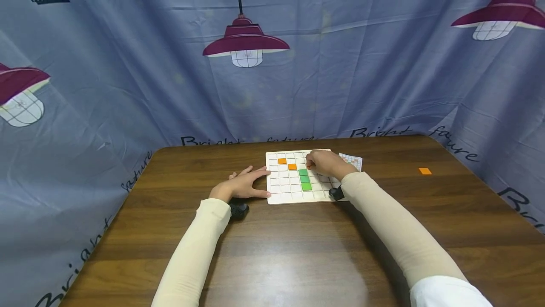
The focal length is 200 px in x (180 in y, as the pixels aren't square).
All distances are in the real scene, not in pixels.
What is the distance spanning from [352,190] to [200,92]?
484 millimetres

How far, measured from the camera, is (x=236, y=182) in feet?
1.65

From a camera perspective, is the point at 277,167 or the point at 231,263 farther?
the point at 277,167

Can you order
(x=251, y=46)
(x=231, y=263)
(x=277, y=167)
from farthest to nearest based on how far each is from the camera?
(x=277, y=167)
(x=251, y=46)
(x=231, y=263)

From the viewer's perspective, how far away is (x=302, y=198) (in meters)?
0.54

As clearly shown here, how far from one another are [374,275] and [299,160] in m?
0.36

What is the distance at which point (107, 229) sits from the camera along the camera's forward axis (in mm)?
497

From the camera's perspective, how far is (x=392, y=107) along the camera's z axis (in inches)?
26.11

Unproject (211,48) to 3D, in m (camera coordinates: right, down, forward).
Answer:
(-0.132, -0.273, 0.468)

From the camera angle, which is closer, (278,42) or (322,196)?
(278,42)

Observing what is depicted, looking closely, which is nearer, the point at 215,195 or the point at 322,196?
the point at 215,195

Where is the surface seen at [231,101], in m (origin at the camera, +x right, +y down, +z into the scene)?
(-0.108, -0.169, 0.586)

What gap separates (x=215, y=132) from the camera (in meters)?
0.69

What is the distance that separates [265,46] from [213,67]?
0.458 ft

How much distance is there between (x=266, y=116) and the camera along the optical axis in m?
0.65

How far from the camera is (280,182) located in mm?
584

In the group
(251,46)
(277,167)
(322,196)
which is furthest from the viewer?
(277,167)

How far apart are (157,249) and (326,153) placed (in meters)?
0.48

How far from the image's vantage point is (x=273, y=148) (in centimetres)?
71.5

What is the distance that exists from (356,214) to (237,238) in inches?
11.77

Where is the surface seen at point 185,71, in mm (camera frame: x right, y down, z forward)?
(-212, -235, 515)

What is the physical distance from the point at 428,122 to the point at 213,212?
2.478 feet

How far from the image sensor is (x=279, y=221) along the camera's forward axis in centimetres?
48.6
